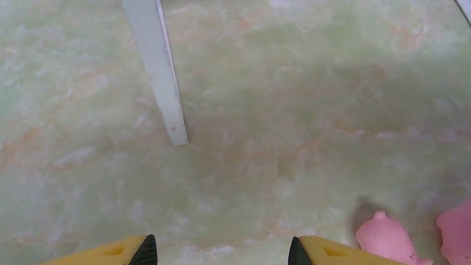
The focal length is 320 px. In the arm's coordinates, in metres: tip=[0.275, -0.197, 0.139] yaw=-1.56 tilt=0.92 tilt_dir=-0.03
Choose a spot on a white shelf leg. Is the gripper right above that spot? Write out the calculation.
White shelf leg: at (157, 43)
Where the gripper would land: (214, 253)
Error right in the picture ≈ -0.028 m
Error up in the picture ≈ 0.073 m
Picture right, in the arm's axes = (cos(yaw), sin(yaw)) = (cos(-1.56), sin(-1.56)) = (0.011, -1.000)
Picture up, in the arm's axes = (-sin(yaw), cos(yaw)) = (1.000, 0.011)
Move = error right × picture right + error up × picture up = -0.028 × (0.011, -1.000) + 0.073 × (1.000, 0.011) = (0.073, 0.029) m
New position = tip + move = (0.275, -0.197) + (0.073, 0.029) = (0.348, -0.168) m
Length of the move = √(0.073² + 0.029²) = 0.079 m
Lined up (within 0.02 m)? 0.079 ≥ 0.02, so no
